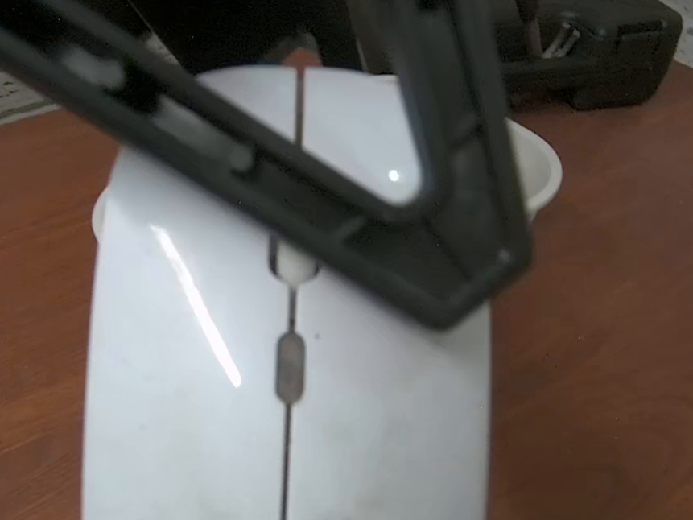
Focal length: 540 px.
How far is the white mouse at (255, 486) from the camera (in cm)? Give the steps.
True size ≈ 5.7 cm
Edges: (83, 476), (484, 500)
Size in pixels = sqrt((484 - 83)^2 + (500 - 476)^2) = 402 px
Depth = focal length * true size / size in pixels = 540 * 5.7 / 402 = 7.7 cm
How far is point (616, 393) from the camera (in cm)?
26.9
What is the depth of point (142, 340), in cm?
7.4
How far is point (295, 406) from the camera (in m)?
0.07
